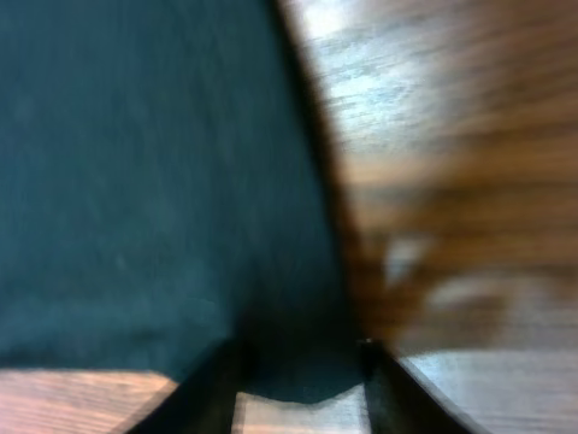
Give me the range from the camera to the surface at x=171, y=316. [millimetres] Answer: 113 mm
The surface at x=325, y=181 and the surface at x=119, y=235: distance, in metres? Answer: 0.059 m
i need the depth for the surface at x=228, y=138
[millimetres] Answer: 83 mm
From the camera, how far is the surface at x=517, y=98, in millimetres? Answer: 64 mm
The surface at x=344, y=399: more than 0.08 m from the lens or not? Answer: yes
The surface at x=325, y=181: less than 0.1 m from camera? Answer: yes
